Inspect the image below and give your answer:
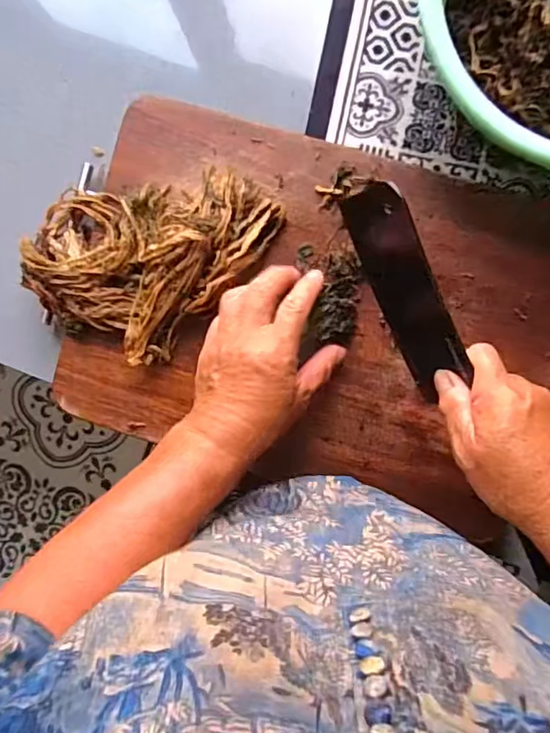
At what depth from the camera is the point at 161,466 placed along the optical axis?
0.357 metres

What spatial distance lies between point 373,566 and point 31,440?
1.249 m

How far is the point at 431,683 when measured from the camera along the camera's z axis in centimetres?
22.6

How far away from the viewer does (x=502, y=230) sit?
432mm

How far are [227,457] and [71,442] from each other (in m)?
1.110

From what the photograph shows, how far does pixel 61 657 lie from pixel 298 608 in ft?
0.373

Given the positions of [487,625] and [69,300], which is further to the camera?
[69,300]

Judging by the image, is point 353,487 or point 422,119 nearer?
point 353,487

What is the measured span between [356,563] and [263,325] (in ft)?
0.539

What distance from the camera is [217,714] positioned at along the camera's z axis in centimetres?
20.9

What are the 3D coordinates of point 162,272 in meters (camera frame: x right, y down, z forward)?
(-0.087, -0.073, 0.420)

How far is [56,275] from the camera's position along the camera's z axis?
17.04 inches

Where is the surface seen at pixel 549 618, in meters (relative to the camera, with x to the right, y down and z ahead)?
(0.149, 0.137, 0.295)

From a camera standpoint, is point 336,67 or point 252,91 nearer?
point 336,67

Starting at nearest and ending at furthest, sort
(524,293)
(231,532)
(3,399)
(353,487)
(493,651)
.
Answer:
(493,651) < (231,532) < (353,487) < (524,293) < (3,399)

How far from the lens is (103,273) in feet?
1.408

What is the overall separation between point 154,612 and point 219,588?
0.115 ft

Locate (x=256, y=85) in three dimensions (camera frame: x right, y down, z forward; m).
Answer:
(-0.051, -0.769, 1.487)

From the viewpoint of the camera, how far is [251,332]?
37.3 centimetres

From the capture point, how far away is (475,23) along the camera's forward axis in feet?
1.361

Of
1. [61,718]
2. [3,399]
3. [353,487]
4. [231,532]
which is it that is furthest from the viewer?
[3,399]

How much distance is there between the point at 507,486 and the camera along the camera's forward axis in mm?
312

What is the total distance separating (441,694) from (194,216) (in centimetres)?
34.5
